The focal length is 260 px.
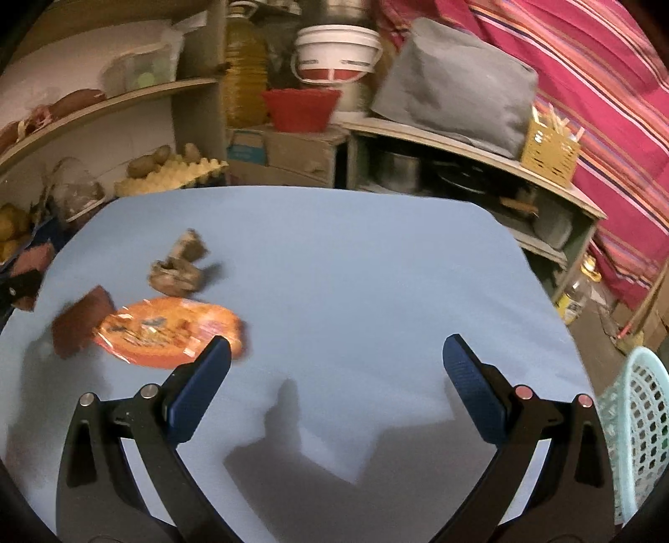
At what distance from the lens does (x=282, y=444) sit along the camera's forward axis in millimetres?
124

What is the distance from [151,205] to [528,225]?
3.254 feet

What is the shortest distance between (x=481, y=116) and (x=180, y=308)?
2.498ft

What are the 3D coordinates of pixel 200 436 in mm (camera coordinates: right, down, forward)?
(-84, 106, 119)

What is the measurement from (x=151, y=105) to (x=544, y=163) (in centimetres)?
118.3

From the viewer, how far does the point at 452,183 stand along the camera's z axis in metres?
0.654

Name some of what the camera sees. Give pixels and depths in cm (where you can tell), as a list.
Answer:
- basket (639, 422)
- blue table (355, 258): 26.2 cm
- wrapper (167, 329): 17.5 cm

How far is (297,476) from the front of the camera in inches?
4.29

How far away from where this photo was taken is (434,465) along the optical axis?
113 mm

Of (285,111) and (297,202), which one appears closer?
(297,202)

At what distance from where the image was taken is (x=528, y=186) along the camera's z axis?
2.107 feet

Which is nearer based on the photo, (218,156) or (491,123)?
(491,123)

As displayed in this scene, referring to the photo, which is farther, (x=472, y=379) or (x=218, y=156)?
(x=218, y=156)

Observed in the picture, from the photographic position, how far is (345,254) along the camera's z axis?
0.269m

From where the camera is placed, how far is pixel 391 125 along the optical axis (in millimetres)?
671

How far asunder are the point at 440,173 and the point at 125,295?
77.7cm

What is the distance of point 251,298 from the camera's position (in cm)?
21.4

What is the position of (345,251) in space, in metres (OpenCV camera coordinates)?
(0.012, -0.016, 0.271)
